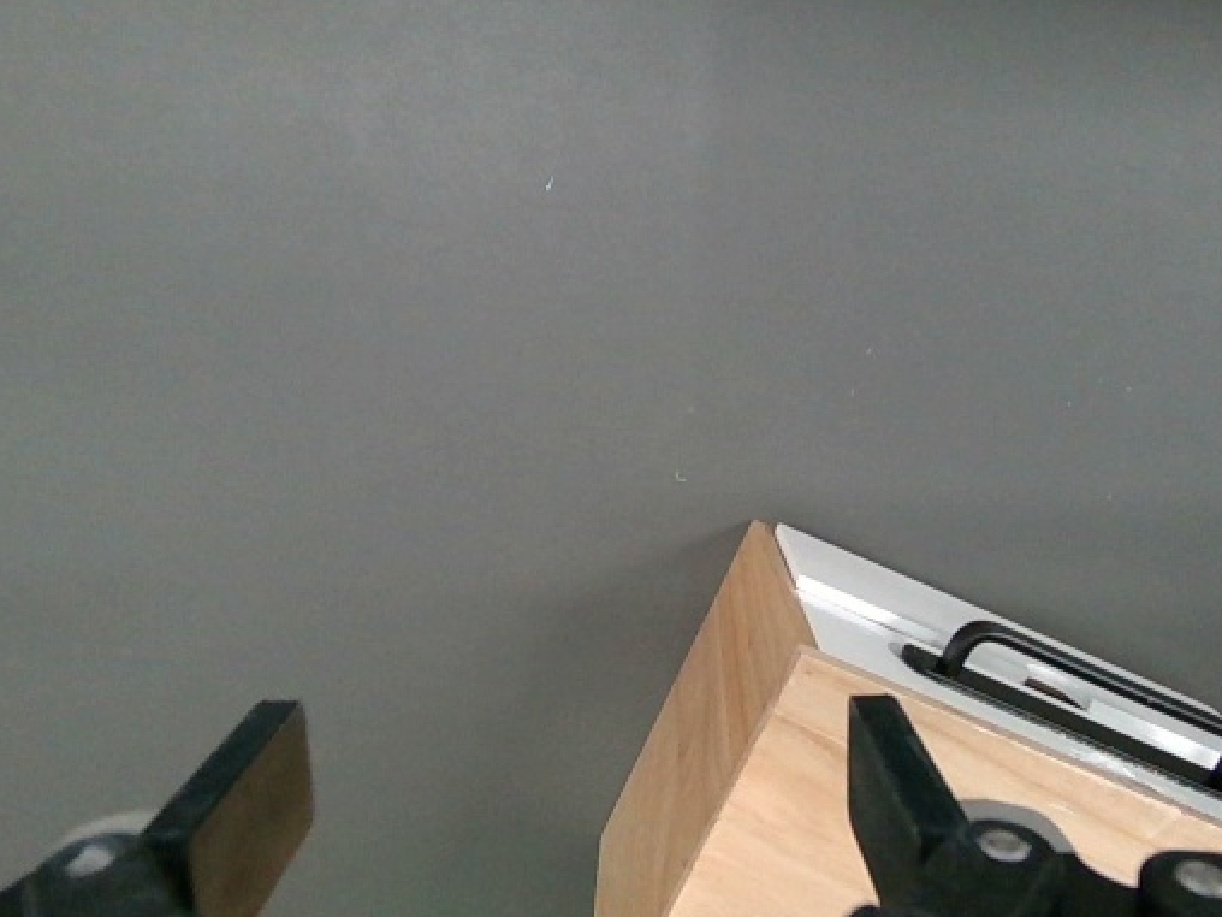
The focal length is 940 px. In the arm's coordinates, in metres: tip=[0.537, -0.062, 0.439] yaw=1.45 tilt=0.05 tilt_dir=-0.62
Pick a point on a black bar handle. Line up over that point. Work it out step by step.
Black bar handle: at (973, 636)
Spot straight below the gripper: (642, 410)
Gap right in the picture ~ 0.169 m
Gap up in the picture ~ -0.097 m
Picture right, in the arm's axes = (cos(yaw), sin(yaw)) = (cos(1.45), sin(1.45)) = (0.121, 0.993)
Picture up, in the arm's axes = (-sin(yaw), cos(yaw)) = (-0.993, 0.121)
Move = gap right * picture right + gap up * picture up = 0.169 * (0.121, 0.993) + (-0.097) * (-0.993, 0.121) = (0.117, 0.156) m
Target = tip + move = (0.537, -0.062) + (0.117, 0.156) = (0.654, 0.094) m
Distance to move = sqrt(0.117**2 + 0.156**2) = 0.195 m
Lined up before moving (within 0.02 m)? 0.195 >= 0.02, so no
